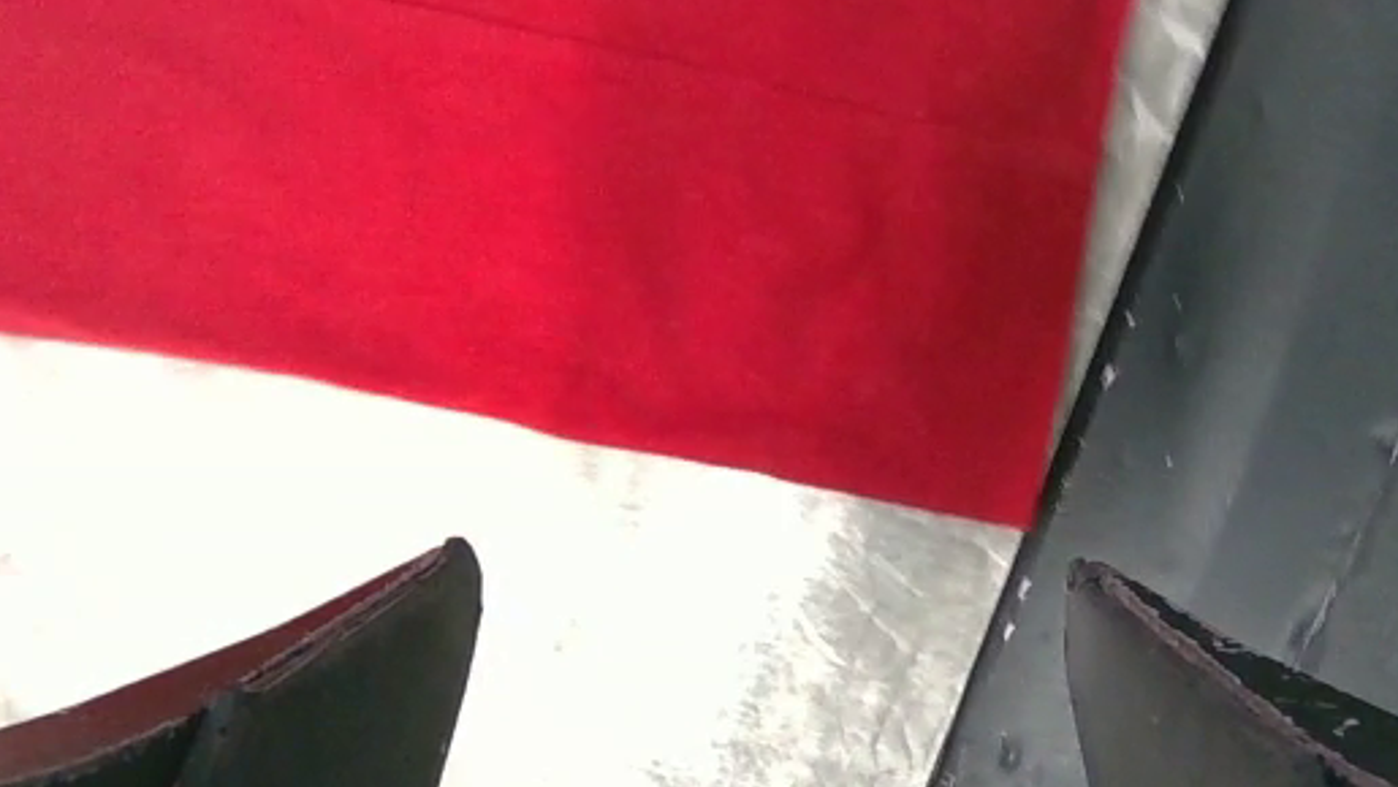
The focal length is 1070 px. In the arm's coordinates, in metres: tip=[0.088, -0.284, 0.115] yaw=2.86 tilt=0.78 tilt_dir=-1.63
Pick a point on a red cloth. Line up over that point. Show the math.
Red cloth: at (726, 188)
Spot straight below the gripper: (882, 473)
Error right in the image ≈ -0.037 m
Error up in the image ≈ 0.065 m
Image right, in the arm's axes = (cos(yaw), sin(yaw)) = (cos(2.86), sin(2.86)) = (-0.961, 0.278)
Image up, in the arm's axes = (-sin(yaw), cos(yaw)) = (-0.278, -0.961)
Move = error right × image right + error up × image up = -0.037 × (-0.961, 0.278) + 0.065 × (-0.278, -0.961) = (0.017, -0.073) m
Target = tip + move = (0.088, -0.284) + (0.017, -0.073) = (0.105, -0.357) m
Length of the move = √(0.017² + (-0.073)²) = 0.075 m
Lined up to begin with (within 0.02 m)? 0.075 ≥ 0.02, so no
